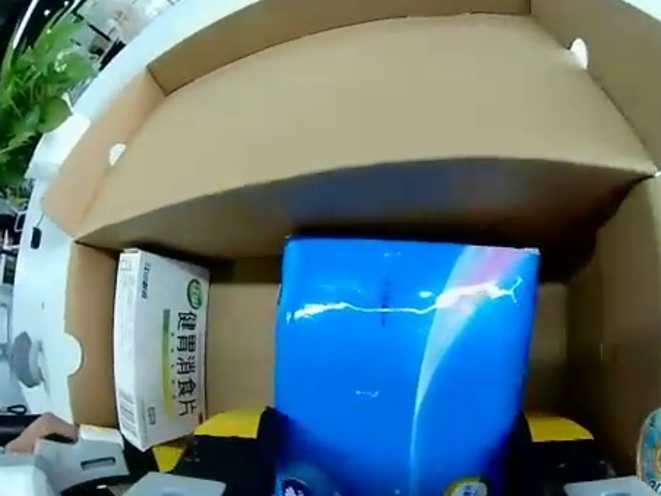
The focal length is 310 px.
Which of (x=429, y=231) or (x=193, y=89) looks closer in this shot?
(x=429, y=231)

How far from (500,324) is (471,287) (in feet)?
0.050

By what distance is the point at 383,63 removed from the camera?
0.112 meters

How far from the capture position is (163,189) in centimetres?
12.9

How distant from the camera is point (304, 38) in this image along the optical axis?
165 mm

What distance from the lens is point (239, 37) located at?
17.8 centimetres

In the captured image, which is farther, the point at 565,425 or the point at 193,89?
the point at 193,89

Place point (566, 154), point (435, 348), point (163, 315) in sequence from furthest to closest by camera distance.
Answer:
point (163, 315) > point (435, 348) > point (566, 154)

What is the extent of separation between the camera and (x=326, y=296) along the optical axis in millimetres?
106

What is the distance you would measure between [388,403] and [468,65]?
0.128 metres

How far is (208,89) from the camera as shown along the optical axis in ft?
0.570

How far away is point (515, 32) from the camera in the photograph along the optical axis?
0.104 metres

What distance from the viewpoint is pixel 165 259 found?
17.0 centimetres

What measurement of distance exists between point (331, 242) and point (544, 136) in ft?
0.260

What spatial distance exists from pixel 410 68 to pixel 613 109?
0.258 ft

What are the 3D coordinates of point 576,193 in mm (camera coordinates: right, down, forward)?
(77, -20, 74)

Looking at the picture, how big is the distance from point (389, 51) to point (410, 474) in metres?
0.170

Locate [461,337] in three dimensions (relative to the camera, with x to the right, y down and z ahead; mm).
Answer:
(41, 28, 87)

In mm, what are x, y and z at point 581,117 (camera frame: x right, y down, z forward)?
(76, -44, 67)

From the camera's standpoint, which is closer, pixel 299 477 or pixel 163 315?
pixel 299 477

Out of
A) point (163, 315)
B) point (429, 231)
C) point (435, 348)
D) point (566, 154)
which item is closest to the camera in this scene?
point (566, 154)

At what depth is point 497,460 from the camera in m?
0.074

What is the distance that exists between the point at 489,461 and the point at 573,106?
0.407 ft
